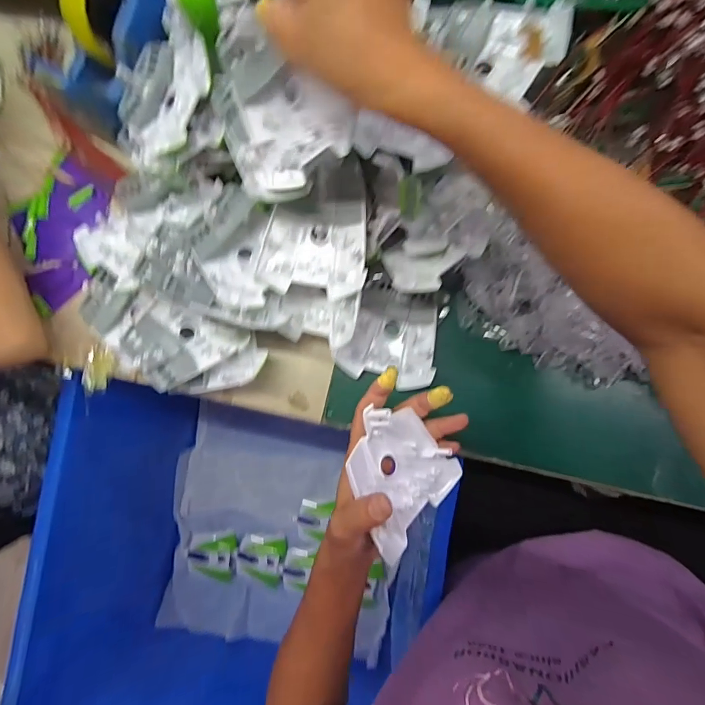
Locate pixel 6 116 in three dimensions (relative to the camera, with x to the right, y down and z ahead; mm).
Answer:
(-414, -282, 486)

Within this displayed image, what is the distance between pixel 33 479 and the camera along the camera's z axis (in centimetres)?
53.1

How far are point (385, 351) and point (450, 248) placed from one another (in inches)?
4.75

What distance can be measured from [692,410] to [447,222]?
0.236 metres

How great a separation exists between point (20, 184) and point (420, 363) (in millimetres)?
506

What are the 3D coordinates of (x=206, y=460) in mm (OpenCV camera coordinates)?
(-292, 217, 813)

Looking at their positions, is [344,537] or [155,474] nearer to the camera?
[344,537]

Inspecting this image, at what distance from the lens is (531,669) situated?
0.311 meters

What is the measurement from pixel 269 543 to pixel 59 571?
0.366 m

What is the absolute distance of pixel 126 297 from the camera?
0.446 metres

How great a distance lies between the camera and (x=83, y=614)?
1.811 ft

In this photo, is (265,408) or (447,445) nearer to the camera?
(447,445)

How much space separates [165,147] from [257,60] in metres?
0.130

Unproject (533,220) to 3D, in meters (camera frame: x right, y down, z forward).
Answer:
(0.105, -0.076, 0.235)

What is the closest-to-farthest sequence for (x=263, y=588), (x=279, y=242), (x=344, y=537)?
(x=344, y=537) < (x=279, y=242) < (x=263, y=588)

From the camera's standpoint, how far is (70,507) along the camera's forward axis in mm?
519

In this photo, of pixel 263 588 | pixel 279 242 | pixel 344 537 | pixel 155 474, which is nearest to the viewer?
pixel 344 537

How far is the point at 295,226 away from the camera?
0.368 metres

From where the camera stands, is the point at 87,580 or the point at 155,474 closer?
the point at 87,580

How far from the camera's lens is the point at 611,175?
205 millimetres

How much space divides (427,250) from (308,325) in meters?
0.134

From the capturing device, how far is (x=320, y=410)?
16.83 inches

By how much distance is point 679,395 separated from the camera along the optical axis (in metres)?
0.227
